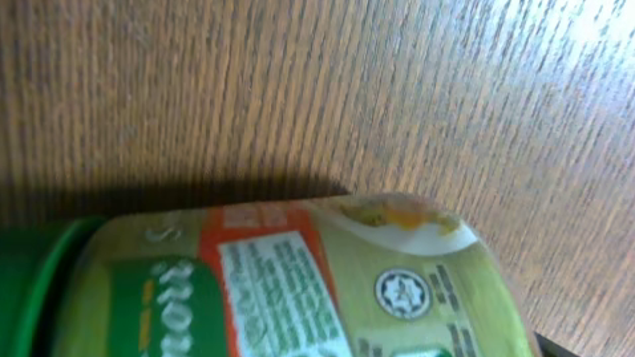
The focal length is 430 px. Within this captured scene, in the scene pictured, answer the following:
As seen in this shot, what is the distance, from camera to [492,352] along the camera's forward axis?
6.1 cm

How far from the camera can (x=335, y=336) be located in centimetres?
5.8

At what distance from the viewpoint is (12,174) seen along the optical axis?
8.6 centimetres

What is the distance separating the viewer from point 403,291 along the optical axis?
0.207ft

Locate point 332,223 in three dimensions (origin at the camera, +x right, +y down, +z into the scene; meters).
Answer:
(0.002, 0.008, 0.072)

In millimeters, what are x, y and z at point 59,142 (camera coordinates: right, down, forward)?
(-54, -8, 86)

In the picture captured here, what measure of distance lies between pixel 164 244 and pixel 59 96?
4.2 cm

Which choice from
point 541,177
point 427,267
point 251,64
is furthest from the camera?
point 541,177

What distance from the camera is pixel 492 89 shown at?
99mm

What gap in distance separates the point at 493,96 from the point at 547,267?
5.4cm

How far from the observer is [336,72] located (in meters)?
0.09

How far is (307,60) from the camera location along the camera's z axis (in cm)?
8.9

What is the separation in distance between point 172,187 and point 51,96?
0.03m

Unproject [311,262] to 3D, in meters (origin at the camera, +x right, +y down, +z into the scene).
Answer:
(-0.001, 0.013, 0.065)

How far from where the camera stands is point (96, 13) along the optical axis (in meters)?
0.08

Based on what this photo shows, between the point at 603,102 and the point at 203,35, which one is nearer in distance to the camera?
the point at 203,35

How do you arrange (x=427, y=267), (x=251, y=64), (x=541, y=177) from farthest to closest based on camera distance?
(x=541, y=177), (x=251, y=64), (x=427, y=267)

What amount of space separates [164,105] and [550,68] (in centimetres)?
8.4

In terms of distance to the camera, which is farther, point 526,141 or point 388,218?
point 526,141

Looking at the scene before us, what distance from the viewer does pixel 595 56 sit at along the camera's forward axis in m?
0.10

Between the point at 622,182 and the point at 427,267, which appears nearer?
the point at 427,267

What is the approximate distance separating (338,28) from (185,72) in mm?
32
